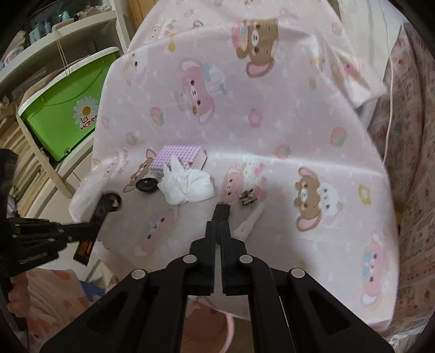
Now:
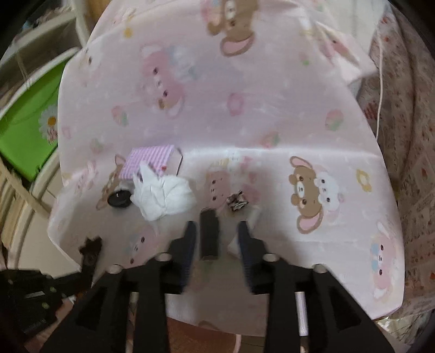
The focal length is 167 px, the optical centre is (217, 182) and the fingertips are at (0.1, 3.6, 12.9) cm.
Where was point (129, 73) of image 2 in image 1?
[169, 81]
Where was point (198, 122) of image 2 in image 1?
[223, 129]
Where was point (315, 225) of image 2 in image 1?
[312, 226]
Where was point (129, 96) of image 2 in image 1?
[167, 100]
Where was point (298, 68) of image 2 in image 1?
[307, 91]
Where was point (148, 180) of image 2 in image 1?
[176, 171]
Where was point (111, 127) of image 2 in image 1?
[147, 124]
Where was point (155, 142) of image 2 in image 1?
[184, 142]
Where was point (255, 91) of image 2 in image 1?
[272, 108]
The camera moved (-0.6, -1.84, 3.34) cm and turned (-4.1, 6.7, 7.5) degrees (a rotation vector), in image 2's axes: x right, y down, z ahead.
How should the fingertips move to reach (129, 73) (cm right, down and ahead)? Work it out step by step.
Same point in image 1: (169, 81)
Lens distortion: too large to triangulate
Depth ≈ 13.8 cm
Right of the camera ≈ -9.9 cm
Down from the camera ≈ -12.3 cm
From the fingertips = (right, down, depth) − fingertips = (-9.9, -12.3, 13.8) − (0.1, 3.6, 12.9) = (-10.0, -15.9, 0.9) cm
Between the fingers? no
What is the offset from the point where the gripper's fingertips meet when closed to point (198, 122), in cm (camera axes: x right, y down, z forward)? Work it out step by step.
Same point in image 1: (223, 129)
Lens distortion: small
Corrected for the turn = (223, 129) rotated by (4.1, -6.7, -7.5) degrees = (195, 116)
Disparity in y = 116 − 122 = -6 px, too small to triangulate
Depth ≈ 18.8 cm
Right of the camera ≈ -2.3 cm
Down from the camera ≈ -7.2 cm
From the fingertips = (right, down, depth) − fingertips = (-2.3, -7.2, 18.8) − (0.1, 3.6, 12.9) = (-2.4, -10.8, 5.9) cm
Between the fingers? no
